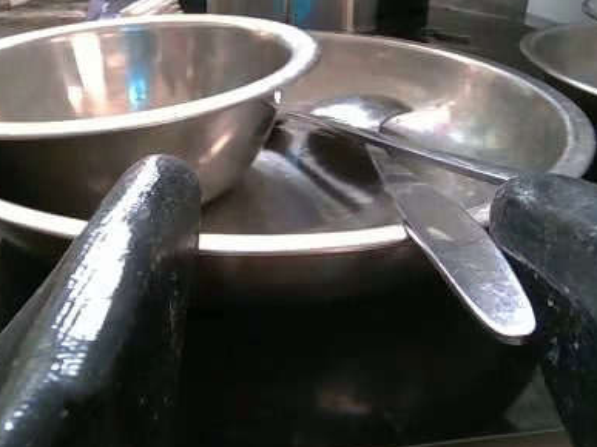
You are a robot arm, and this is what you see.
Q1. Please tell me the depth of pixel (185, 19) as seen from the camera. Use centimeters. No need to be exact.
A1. The camera is 22cm from pixel (185, 19).

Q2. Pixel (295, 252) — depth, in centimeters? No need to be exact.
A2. Its depth is about 12cm.

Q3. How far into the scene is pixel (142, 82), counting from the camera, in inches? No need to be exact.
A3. Roughly 8in.

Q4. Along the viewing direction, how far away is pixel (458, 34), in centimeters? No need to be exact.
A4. I'd estimate 42cm.

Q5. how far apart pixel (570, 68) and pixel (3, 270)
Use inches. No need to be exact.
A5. approx 9in

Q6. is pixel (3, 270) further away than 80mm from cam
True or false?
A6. true

